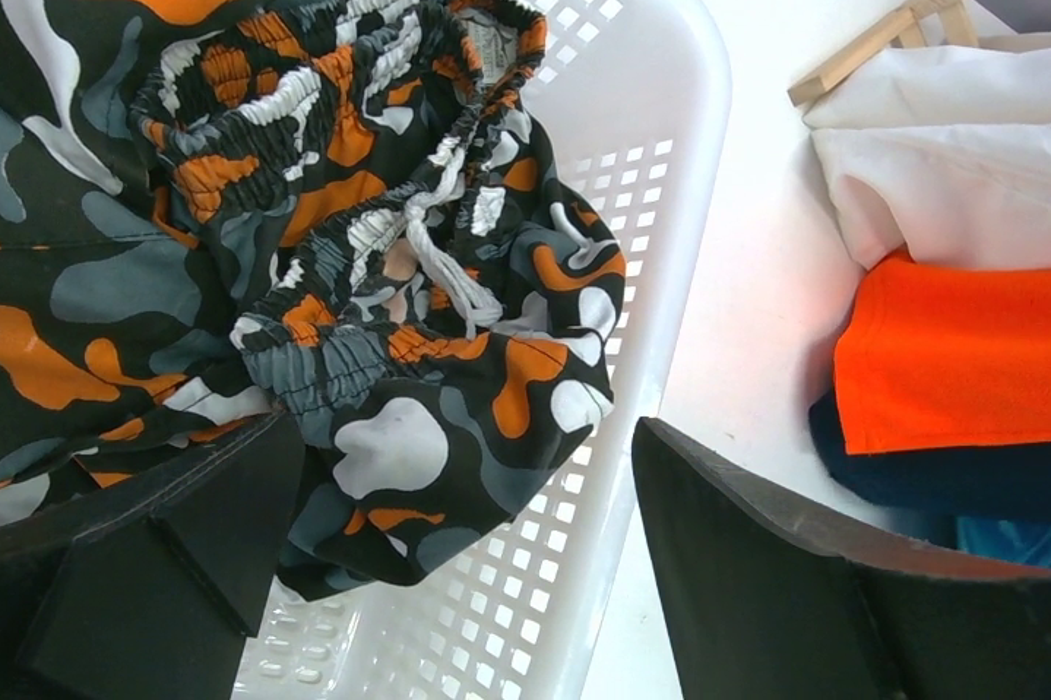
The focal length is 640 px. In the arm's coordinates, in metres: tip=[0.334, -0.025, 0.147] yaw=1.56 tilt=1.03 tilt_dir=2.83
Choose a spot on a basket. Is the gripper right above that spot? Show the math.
Basket: pixel (481, 634)
Spot straight below the gripper: (418, 422)
Offset right in the image ≈ 0.040 m
Offset up in the image ≈ -0.079 m
Image right, in the arm's axes = (cos(yaw), sin(yaw)) = (cos(1.56), sin(1.56)) = (0.011, 1.000)
Image up, in the arm's axes = (-sin(yaw), cos(yaw)) = (-1.000, 0.011)
Move = offset right × image right + offset up × image up = 0.040 × (0.011, 1.000) + (-0.079) × (-1.000, 0.011) = (0.079, 0.039) m
Goal = tip + move = (0.334, -0.025) + (0.079, 0.039) = (0.413, 0.014) m
Distance to move = √(0.079² + 0.039²) = 0.088 m
Lined up (within 0.02 m)? 0.088 ≥ 0.02, so no
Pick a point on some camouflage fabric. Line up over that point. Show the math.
Camouflage fabric: pixel (205, 228)
Spot straight below the gripper: (418, 422)
Offset right in the image ≈ -0.057 m
Offset up in the image ≈ 0.056 m
Image right, in the arm's axes = (cos(yaw), sin(yaw)) = (cos(1.56), sin(1.56)) = (0.011, 1.000)
Image up, in the arm's axes = (-sin(yaw), cos(yaw)) = (-1.000, 0.011)
Move = offset right × image right + offset up × image up = -0.057 × (0.011, 1.000) + 0.056 × (-1.000, 0.011) = (-0.057, -0.056) m
Goal = tip + move = (0.334, -0.025) + (-0.057, -0.056) = (0.277, -0.081) m
Distance to move = √((-0.057)² + (-0.056)²) = 0.080 m
Lined up before moving (within 0.02 m)? 0.080 ≥ 0.02, so no
